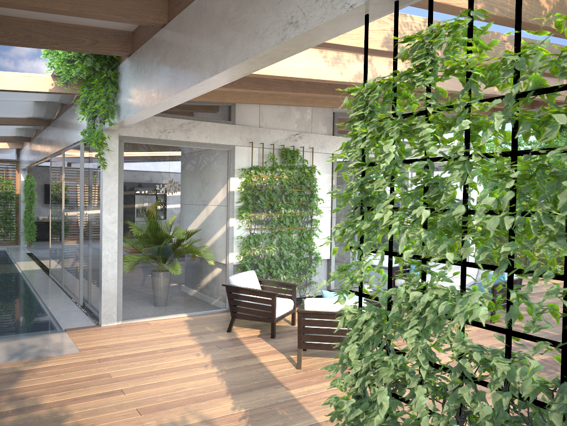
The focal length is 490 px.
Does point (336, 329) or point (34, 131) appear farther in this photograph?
point (34, 131)

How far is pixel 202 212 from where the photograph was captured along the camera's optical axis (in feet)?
25.0

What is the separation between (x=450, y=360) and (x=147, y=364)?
3.39m

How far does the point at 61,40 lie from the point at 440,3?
153 inches

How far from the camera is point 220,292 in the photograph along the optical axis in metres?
7.82

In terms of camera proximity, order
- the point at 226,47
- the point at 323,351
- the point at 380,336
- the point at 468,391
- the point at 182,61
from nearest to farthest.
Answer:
1. the point at 468,391
2. the point at 380,336
3. the point at 226,47
4. the point at 182,61
5. the point at 323,351

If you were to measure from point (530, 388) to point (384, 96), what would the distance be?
1.31 m

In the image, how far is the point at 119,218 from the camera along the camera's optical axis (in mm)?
6894

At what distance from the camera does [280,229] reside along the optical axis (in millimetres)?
8370

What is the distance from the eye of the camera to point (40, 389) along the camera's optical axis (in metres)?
4.55

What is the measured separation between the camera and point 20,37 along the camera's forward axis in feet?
16.4

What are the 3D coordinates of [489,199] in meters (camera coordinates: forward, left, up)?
(1.67, -0.70, 0.05)

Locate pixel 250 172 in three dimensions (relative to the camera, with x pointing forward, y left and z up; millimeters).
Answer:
(7909, 531, 647)

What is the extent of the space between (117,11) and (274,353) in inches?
155

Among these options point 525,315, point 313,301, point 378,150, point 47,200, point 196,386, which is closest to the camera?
point 378,150

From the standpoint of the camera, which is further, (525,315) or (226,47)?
(525,315)

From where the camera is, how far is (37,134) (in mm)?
13267

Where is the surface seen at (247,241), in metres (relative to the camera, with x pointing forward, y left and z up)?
(7.84, 0.58, -0.46)

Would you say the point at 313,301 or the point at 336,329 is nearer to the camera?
the point at 336,329

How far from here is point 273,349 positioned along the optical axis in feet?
19.3

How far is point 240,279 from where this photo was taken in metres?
6.72

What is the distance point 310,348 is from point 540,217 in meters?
3.95

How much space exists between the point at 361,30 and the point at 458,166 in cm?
301
